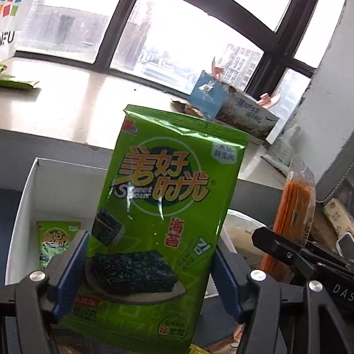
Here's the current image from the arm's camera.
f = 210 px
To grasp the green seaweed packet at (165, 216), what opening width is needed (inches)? 2.6 in.
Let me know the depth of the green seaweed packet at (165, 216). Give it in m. 0.107 m.
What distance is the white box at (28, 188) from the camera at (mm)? 239 mm.
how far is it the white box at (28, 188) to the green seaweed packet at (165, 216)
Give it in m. 0.209 m.
